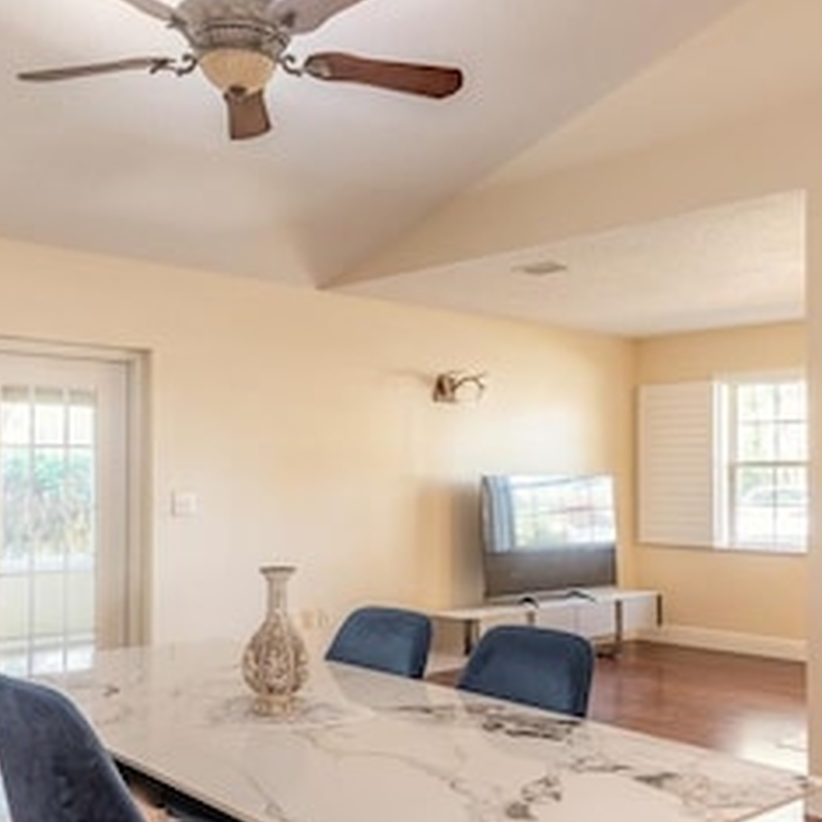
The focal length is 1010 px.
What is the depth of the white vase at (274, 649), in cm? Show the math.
Edge pixels: (274, 565), (274, 716)
Actual size ≈ 36.7 cm
Apparent size = 716 − 565 = 151 px
Depth = focal length × actual size / apparent size = 1010 × 36.7 / 151 = 245.5 cm
